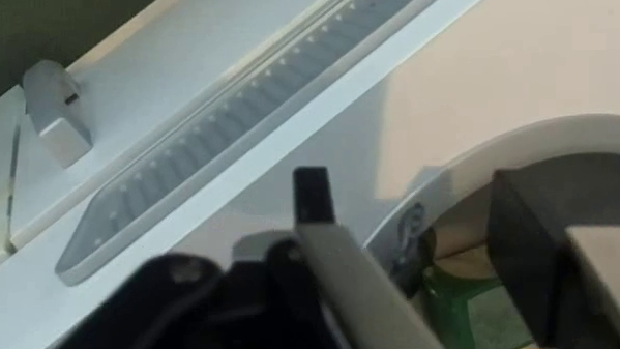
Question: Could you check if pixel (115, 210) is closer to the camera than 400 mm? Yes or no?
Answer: yes

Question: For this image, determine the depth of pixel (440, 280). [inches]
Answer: 10.8

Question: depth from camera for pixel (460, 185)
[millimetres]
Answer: 201

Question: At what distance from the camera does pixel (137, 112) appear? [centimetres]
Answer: 29.4

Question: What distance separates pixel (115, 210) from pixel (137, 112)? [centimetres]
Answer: 7.8

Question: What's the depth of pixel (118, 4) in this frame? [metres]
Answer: 0.562

